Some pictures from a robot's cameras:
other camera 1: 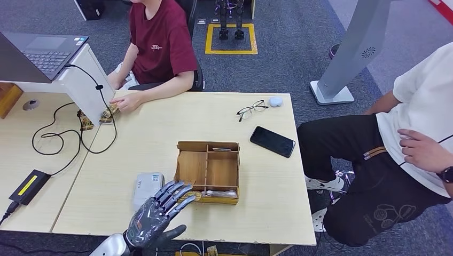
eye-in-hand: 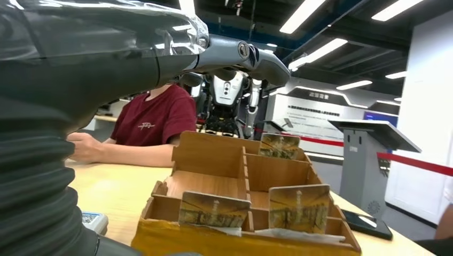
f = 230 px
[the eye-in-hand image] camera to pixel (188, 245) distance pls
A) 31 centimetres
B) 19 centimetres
B
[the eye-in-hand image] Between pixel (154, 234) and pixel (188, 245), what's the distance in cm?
3 centimetres
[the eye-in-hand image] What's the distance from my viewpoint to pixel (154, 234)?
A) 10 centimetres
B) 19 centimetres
B
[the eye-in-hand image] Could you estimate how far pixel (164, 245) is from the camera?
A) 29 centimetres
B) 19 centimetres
B
